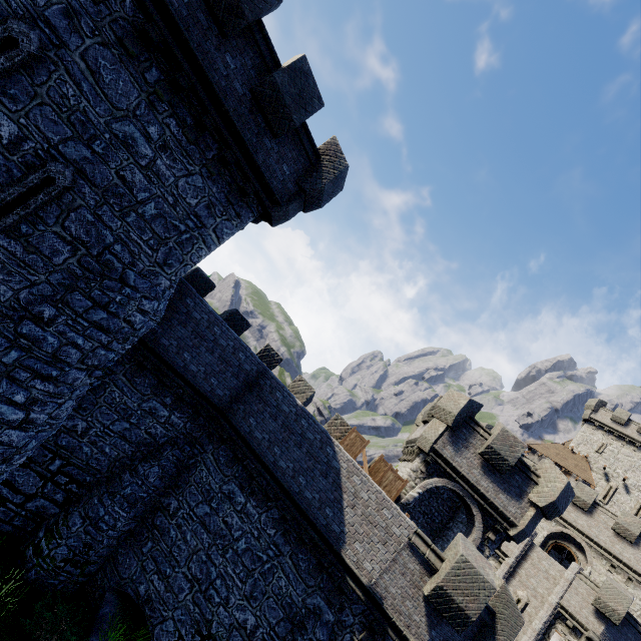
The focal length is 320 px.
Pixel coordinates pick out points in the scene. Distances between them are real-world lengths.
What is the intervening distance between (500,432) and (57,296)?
60.6 feet

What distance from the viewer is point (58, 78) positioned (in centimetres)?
712

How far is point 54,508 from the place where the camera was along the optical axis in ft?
39.3

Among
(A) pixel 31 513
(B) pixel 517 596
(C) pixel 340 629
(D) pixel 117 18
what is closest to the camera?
(D) pixel 117 18

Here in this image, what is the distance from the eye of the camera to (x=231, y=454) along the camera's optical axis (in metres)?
13.4

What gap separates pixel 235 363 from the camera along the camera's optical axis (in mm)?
13492

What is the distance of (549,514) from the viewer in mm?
14797

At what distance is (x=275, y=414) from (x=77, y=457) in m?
7.48

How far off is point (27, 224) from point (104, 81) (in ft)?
12.7

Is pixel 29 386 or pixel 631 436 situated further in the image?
pixel 631 436

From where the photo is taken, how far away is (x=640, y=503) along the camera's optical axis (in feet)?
113

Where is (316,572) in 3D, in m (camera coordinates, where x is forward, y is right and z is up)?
(11.50, -0.13, -9.04)

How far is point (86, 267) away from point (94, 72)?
4615 mm

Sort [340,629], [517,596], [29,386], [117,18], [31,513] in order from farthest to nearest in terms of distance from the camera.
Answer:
[517,596] → [31,513] → [340,629] → [29,386] → [117,18]

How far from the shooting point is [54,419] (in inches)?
366

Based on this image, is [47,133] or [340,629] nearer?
[47,133]

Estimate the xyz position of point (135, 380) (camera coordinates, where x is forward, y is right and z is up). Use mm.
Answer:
(12414, -7157, -2308)

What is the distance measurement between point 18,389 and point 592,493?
125ft

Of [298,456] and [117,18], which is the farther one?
[298,456]

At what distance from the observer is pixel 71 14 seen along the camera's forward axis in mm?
6891

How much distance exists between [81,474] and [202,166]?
1210 cm

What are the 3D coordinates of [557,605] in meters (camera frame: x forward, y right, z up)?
(21.38, 15.80, -19.00)

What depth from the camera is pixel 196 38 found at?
783 cm
